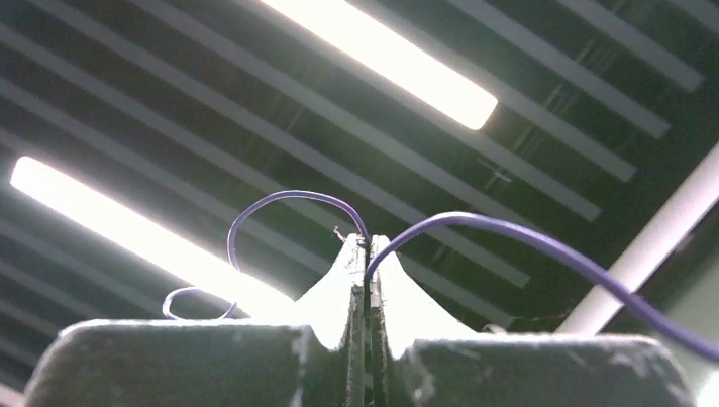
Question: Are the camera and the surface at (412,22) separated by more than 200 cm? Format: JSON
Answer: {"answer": false}

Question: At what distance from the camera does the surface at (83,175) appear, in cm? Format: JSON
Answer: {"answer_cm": 106.5}

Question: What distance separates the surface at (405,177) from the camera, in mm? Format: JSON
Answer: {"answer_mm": 1031}

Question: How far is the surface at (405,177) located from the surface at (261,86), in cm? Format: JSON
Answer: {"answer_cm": 39.3}

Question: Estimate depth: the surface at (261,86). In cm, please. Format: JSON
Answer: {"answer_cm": 99.3}

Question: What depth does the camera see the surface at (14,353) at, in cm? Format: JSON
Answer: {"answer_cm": 118.3}

